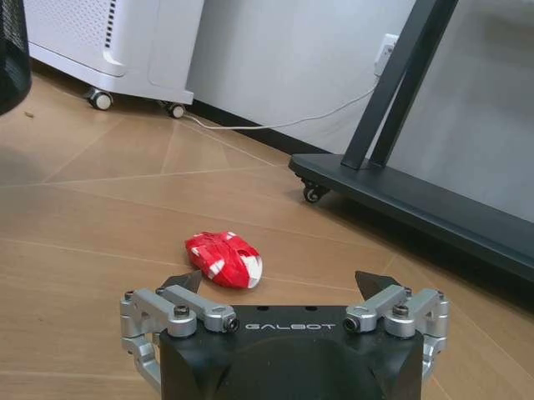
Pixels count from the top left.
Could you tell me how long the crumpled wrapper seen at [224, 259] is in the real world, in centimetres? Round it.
8 centimetres
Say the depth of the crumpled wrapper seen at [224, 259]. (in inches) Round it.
13 inches
